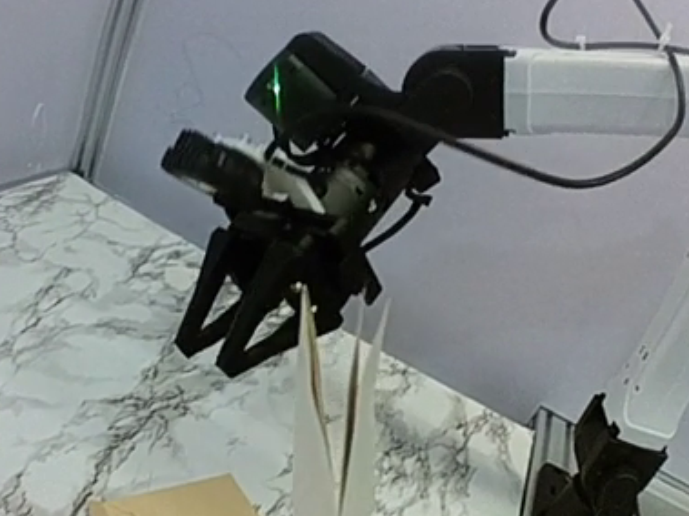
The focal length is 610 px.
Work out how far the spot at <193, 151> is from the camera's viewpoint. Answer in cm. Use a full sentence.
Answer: In this image, the depth of the spot at <193, 151> is roughly 30.6 centimeters.
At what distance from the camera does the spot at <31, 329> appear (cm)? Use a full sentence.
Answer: The z-distance from the camera to the spot at <31, 329> is 51.2 centimeters.
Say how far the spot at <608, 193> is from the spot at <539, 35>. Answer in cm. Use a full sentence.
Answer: The segment joining the spot at <608, 193> and the spot at <539, 35> has a length of 18.9 centimeters.
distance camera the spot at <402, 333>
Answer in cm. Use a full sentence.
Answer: The estimated depth of the spot at <402, 333> from the camera is 77.0 centimeters.
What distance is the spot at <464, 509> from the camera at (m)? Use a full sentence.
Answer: The spot at <464, 509> sits 0.524 meters from the camera.
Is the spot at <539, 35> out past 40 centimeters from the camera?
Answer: Yes
